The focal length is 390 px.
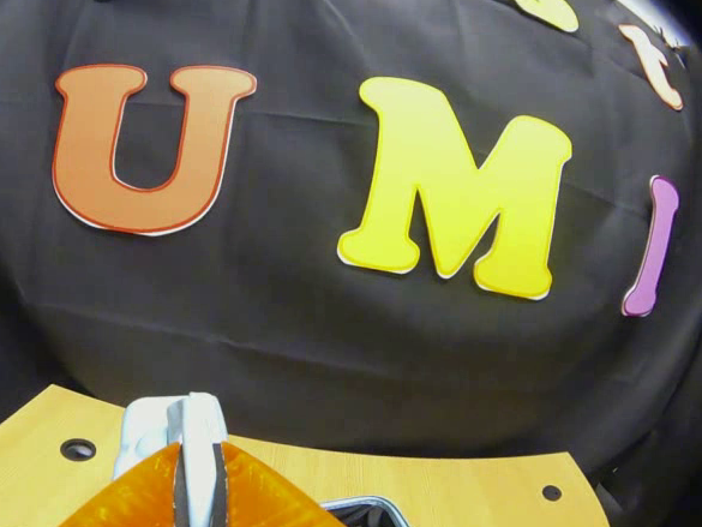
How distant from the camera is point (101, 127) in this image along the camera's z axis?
0.437 metres

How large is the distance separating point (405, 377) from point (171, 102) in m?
0.561

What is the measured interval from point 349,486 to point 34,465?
1.492 feet

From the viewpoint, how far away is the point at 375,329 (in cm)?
53.3

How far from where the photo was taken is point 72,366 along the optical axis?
0.491 metres

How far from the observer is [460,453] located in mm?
627

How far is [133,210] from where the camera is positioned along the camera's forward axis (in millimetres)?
466

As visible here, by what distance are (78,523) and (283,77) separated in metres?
0.548

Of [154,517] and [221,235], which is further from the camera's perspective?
[221,235]

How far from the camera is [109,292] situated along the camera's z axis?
0.476m

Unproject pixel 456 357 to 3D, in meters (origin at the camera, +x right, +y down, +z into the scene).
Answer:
(0.169, 0.152, 0.558)

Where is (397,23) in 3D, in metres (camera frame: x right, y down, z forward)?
(0.112, -0.394, 0.472)

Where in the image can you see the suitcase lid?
[177, 415]

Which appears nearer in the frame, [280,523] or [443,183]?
[280,523]

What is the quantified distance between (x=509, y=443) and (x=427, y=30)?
31.49 inches

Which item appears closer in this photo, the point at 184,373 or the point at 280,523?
the point at 280,523

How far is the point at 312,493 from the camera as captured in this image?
45.9 cm

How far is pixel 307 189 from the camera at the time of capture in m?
0.493
